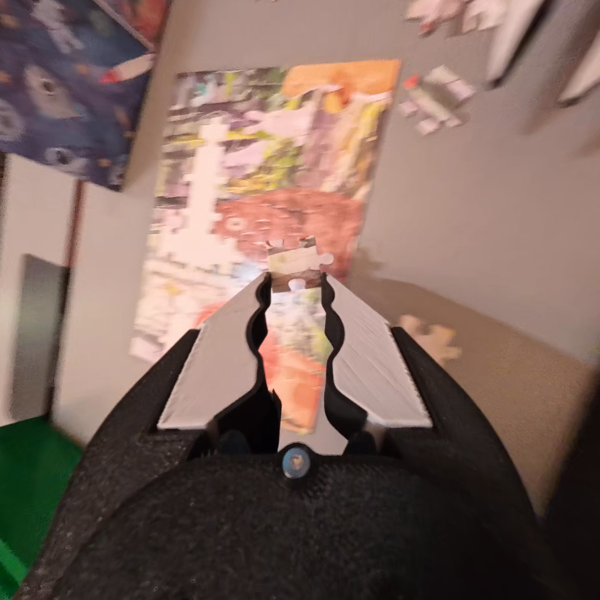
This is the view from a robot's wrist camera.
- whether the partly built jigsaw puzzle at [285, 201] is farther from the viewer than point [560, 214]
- Yes.
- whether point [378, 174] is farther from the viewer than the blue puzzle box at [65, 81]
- No.
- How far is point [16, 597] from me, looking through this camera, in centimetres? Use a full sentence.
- Point [16, 597] appears at a camera distance of 4.0 cm.
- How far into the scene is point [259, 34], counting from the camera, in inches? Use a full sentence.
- The distance from the camera to point [259, 34] is 8.7 in.
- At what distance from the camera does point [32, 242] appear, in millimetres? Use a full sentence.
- Looking through the camera, point [32, 242] is about 347 mm away.
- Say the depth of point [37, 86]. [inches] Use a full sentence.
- Point [37, 86] sits 8.4 in from the camera.
